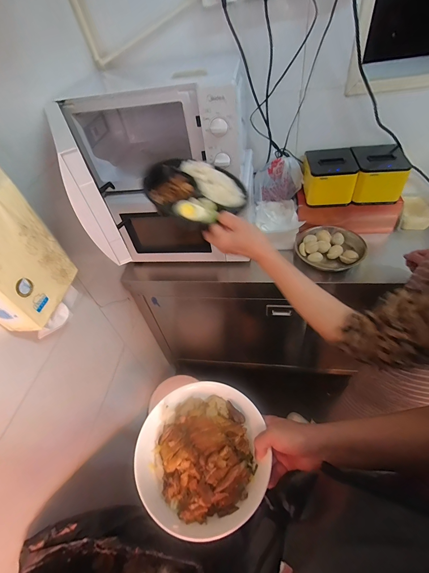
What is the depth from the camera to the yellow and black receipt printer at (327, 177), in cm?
88.6
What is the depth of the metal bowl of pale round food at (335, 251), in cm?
90.6
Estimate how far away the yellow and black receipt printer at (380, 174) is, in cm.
86.1
